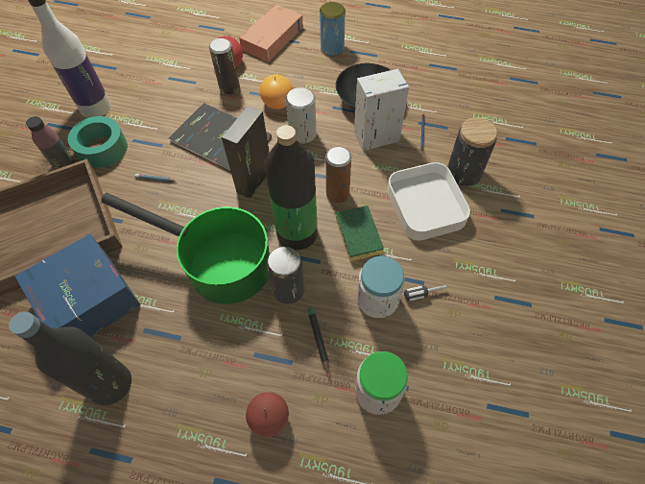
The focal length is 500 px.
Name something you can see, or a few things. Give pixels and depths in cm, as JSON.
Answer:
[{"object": "jar", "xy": [380, 286], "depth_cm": 89.4}, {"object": "can", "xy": [338, 174], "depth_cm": 103.0}, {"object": "box", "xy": [380, 108], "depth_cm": 109.4}]

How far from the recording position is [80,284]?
36.94 inches

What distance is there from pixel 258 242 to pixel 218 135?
31.2 centimetres

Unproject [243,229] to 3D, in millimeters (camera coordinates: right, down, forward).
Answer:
(-165, -27, 1061)

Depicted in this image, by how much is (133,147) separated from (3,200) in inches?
11.42

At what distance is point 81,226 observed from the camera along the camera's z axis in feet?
3.602

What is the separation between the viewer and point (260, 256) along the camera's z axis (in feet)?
3.451

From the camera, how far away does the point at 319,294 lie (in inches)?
39.79

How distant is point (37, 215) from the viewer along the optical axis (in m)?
1.113

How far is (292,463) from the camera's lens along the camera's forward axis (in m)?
0.853

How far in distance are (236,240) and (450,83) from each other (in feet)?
2.333

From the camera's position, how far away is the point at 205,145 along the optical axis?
1196 millimetres

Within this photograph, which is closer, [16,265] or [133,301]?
[133,301]

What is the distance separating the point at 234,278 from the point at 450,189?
0.520 m

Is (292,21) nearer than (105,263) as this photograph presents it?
No

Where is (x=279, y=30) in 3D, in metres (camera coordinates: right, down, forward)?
(-0.114, -0.572, 1.363)

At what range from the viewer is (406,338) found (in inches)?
37.80
